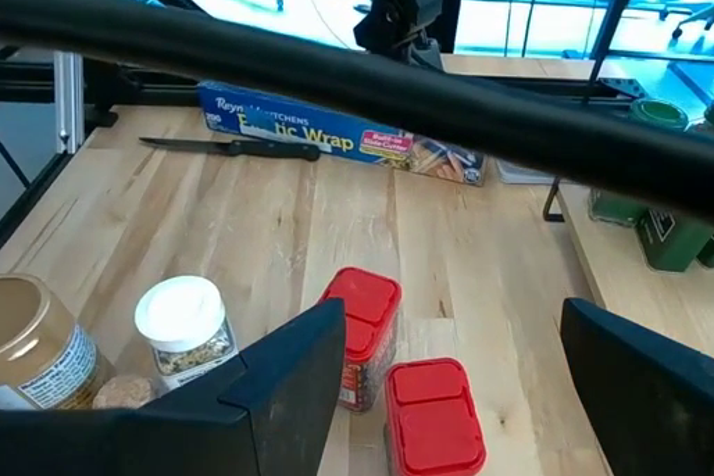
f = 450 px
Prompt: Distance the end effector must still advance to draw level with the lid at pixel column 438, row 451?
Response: Roughly 3.2 inches.

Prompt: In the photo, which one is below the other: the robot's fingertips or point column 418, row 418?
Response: Point column 418, row 418 appears below the robot's fingertips in the photo.

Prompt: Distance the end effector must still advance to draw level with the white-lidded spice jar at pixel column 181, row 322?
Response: Roughly 4.6 inches.

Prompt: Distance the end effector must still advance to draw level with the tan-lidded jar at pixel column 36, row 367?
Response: Roughly 4.0 inches.

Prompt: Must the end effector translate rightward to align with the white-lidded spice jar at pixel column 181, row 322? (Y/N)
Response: N.

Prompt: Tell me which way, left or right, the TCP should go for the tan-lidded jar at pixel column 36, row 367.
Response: I'd say left.

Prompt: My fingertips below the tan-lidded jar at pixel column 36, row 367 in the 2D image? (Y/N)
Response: N.

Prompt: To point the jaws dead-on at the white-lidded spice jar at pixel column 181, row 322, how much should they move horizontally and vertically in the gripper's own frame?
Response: You'd move 5.4 inches to the left and 2.9 inches down.

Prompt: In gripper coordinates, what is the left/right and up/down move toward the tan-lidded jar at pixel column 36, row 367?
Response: The sideways and vertical offset from the gripper's axis to the tan-lidded jar at pixel column 36, row 367 is 8.3 inches to the left and 3.6 inches down.

